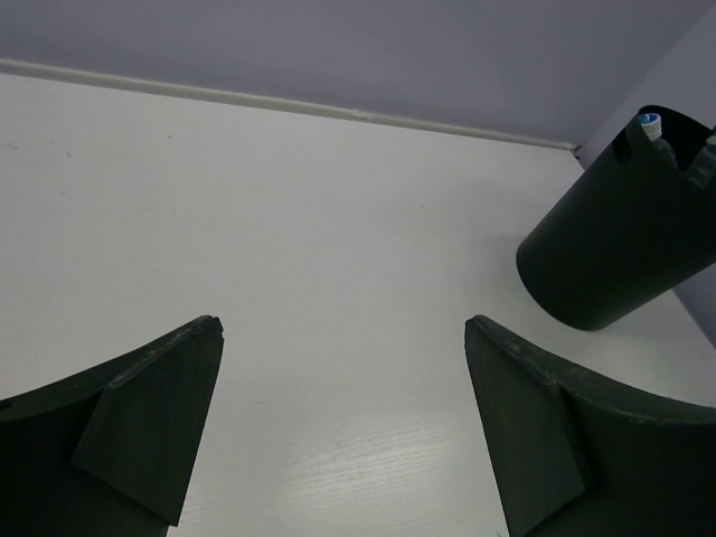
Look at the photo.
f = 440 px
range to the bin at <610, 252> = 52.6 cm
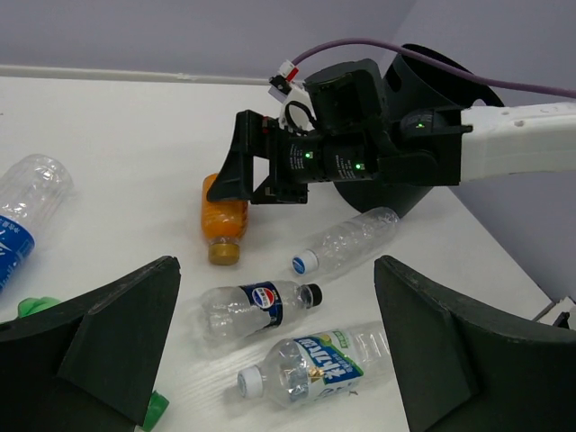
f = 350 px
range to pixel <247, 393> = 34.6 cm
